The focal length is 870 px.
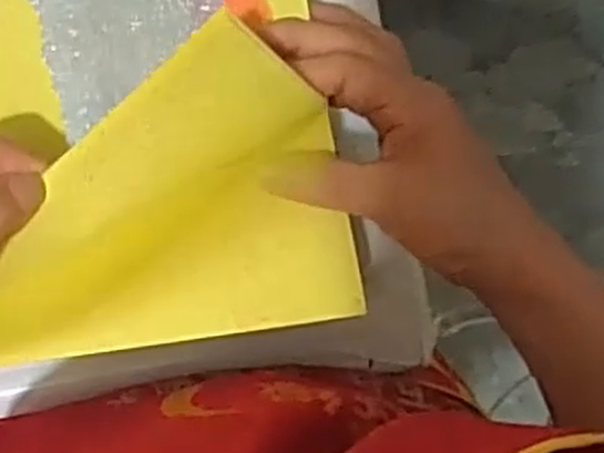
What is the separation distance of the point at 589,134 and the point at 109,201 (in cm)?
121.6

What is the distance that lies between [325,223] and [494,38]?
1134mm

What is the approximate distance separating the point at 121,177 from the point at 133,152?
0.011 metres

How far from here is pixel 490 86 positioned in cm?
143.1

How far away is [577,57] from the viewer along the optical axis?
1.398 m

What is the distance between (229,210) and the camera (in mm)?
342

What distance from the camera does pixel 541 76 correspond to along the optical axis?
4.631 feet

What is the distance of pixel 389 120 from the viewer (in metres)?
0.346

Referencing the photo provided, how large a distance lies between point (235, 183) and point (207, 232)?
0.022 metres

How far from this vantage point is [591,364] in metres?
0.346

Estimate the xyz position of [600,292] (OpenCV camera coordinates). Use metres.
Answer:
(0.104, 0.023, 0.346)

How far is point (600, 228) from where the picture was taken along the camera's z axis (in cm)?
141.0

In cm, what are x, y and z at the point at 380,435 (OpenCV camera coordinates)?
(2.0, 5.8, 25.6)

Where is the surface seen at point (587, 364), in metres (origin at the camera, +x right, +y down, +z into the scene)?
(0.100, 0.049, 0.347)

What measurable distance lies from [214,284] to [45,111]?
0.320ft

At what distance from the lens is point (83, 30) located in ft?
1.145

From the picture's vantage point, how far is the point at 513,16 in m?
1.391

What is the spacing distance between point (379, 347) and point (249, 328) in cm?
12.4
